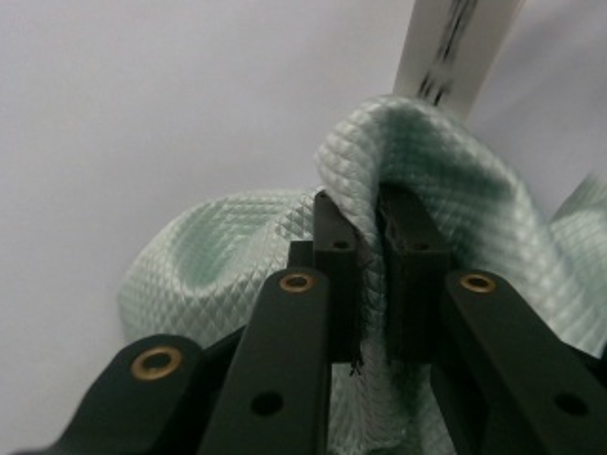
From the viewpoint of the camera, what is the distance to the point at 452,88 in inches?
4.02

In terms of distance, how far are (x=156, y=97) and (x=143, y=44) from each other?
34 millimetres

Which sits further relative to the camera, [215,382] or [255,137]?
[255,137]

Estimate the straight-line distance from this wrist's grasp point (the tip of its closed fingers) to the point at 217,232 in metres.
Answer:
0.04

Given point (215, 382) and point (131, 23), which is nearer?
point (215, 382)

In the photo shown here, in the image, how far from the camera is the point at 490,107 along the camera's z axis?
6.70 inches

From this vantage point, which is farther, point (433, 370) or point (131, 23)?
point (131, 23)

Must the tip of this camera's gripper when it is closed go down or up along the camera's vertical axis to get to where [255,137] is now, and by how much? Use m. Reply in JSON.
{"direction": "up", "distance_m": 0.030}

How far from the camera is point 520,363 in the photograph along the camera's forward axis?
0.06 meters

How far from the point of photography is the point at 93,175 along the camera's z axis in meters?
0.15

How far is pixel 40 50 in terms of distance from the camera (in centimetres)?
18.3

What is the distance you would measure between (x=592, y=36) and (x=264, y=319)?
0.23 metres

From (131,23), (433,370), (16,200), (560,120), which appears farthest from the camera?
(131,23)

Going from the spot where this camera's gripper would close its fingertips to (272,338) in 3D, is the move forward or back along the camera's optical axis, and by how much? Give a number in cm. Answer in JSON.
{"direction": "back", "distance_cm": 4.3}

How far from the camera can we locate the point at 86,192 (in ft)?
0.49

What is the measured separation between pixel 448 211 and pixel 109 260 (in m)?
0.11

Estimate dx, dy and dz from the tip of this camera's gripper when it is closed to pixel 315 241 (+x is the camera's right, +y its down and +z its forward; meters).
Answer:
(-0.011, 0.008, -0.019)

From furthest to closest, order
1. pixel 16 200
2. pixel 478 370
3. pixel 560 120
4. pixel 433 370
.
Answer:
pixel 560 120, pixel 16 200, pixel 433 370, pixel 478 370

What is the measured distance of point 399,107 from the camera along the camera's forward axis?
0.10 meters

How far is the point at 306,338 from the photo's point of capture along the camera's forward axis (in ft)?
0.21

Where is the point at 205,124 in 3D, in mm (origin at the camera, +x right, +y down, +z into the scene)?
(-38, -40, 164)

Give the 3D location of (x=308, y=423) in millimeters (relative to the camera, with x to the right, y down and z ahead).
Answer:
(1, 24, 49)

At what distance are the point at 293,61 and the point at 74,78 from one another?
0.09 metres

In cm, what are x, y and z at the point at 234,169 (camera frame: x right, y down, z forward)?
(-2.5, -2.1, 15.3)

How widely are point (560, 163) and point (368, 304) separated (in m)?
0.11

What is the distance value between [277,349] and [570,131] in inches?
6.51

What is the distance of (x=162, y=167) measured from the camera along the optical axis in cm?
15.3
